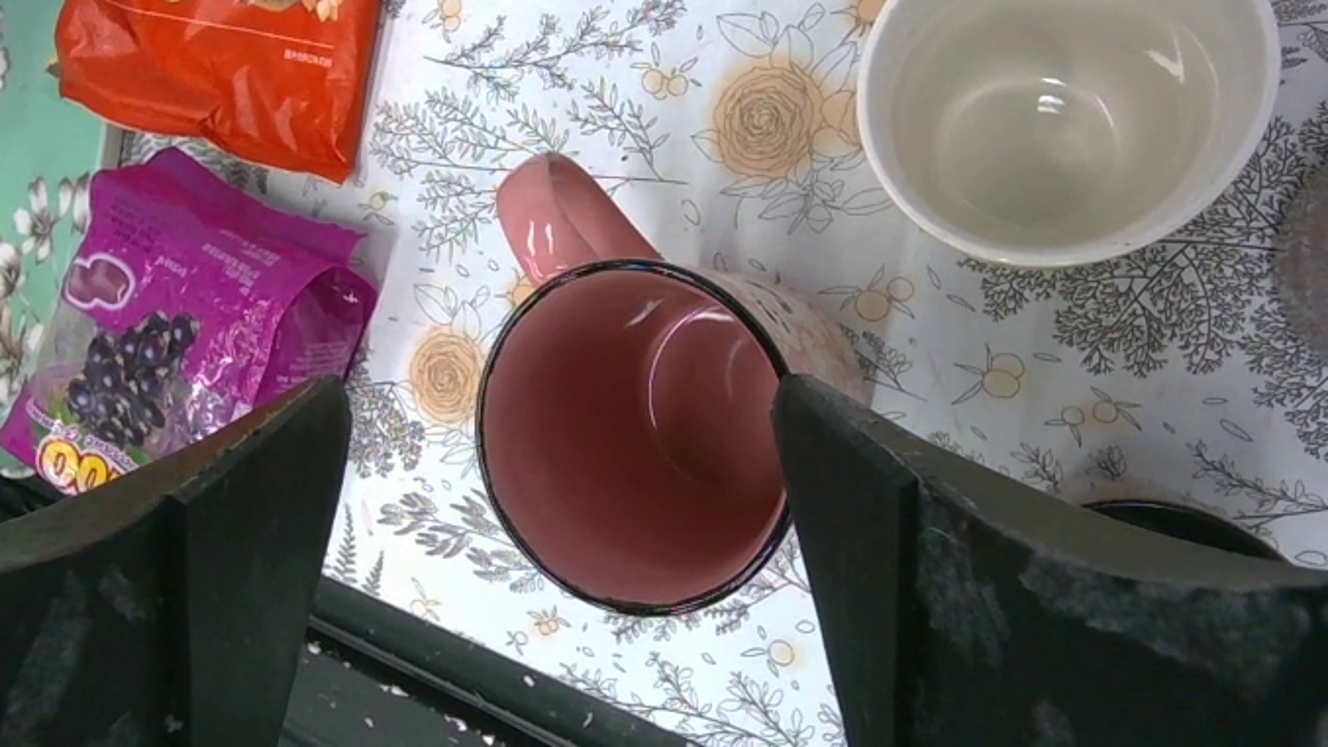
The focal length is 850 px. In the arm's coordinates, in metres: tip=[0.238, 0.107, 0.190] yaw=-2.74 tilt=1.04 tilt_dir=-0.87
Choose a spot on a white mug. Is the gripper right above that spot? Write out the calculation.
White mug: at (1068, 75)
Going straight down, the gripper lands at: (788, 373)
Offset right in the image ≈ 0.092 m
Offset up in the image ≈ 0.094 m
Image right, in the arm's axes = (cos(yaw), sin(yaw)) = (cos(-2.74), sin(-2.74)) = (-0.920, -0.391)
Image up, in the arm's axes = (-sin(yaw), cos(yaw)) = (0.391, -0.920)
Move = offset right * image right + offset up * image up = 0.092 * (-0.920, -0.391) + 0.094 * (0.391, -0.920) = (-0.048, -0.122) m
Target = tip + move = (0.238, 0.107) + (-0.048, -0.122) = (0.190, -0.015) m
Distance to move = sqrt((-0.048)^2 + (-0.122)^2) = 0.131 m
Lined up (within 0.02 m)? 0.131 >= 0.02, so no
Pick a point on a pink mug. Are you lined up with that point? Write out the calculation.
Pink mug: at (646, 349)
Going straight down, the gripper lands at: (788, 373)
Offset right in the image ≈ -0.044 m
Offset up in the image ≈ 0.009 m
Image right, in the arm's axes = (cos(yaw), sin(yaw)) = (cos(-2.74), sin(-2.74)) = (-0.920, -0.391)
Image up, in the arm's axes = (-sin(yaw), cos(yaw)) = (0.391, -0.920)
Move = offset right * image right + offset up * image up = -0.044 * (-0.920, -0.391) + 0.009 * (0.391, -0.920) = (0.044, 0.009) m
Target = tip + move = (0.238, 0.107) + (0.044, 0.009) = (0.282, 0.116) m
Distance to move = sqrt(0.044^2 + 0.009^2) = 0.045 m
Lined up (within 0.02 m)? 0.045 >= 0.02, so no
